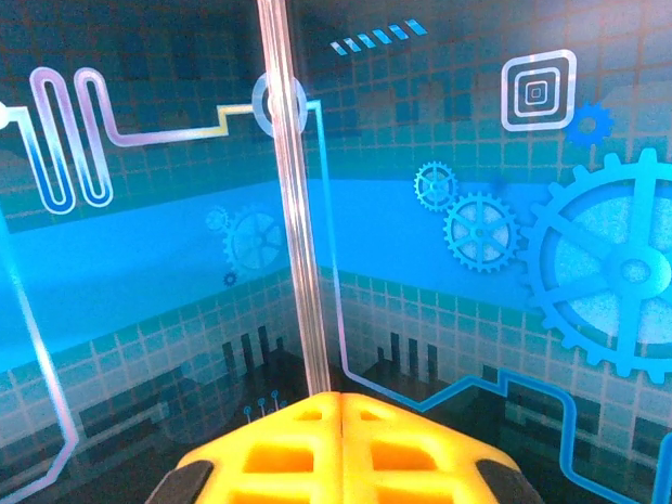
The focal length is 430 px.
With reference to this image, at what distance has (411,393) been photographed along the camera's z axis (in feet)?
2.745

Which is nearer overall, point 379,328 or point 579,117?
point 579,117

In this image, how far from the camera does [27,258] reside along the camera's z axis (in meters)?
0.600

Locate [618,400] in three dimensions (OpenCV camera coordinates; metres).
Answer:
(0.378, 0.199, 0.559)

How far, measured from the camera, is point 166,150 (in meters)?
0.716

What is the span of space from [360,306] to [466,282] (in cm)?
26.1

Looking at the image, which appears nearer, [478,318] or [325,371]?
[478,318]

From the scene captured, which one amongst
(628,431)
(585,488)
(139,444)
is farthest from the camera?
(139,444)

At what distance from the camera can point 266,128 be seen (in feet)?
2.769

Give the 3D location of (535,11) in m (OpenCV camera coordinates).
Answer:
(0.241, -0.290, 0.510)

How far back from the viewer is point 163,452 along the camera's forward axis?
0.781m

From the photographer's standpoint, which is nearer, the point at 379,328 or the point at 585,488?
the point at 585,488

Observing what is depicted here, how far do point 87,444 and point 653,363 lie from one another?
838 mm

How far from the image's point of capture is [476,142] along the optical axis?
61.0 centimetres

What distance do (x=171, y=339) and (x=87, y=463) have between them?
9.20 inches

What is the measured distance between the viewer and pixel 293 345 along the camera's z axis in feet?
3.188

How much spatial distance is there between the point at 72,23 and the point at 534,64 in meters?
0.632

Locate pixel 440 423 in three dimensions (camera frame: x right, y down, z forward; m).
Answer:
(0.199, 0.325, 0.798)

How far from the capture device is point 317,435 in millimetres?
71

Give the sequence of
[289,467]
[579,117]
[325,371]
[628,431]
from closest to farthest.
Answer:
1. [289,467]
2. [579,117]
3. [628,431]
4. [325,371]

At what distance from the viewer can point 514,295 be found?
0.629 m

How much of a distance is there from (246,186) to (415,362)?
47.1 cm

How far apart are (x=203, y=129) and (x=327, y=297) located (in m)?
0.430
